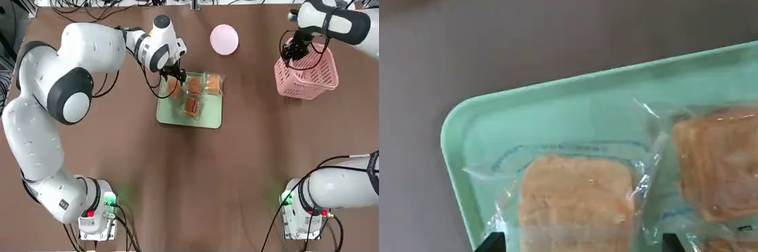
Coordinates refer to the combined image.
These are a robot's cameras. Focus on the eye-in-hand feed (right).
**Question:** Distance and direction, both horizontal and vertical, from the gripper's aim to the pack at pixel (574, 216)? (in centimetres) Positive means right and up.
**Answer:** (-0.8, 0.6)

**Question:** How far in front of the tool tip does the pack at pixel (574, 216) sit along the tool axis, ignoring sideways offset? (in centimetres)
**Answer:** 1.7

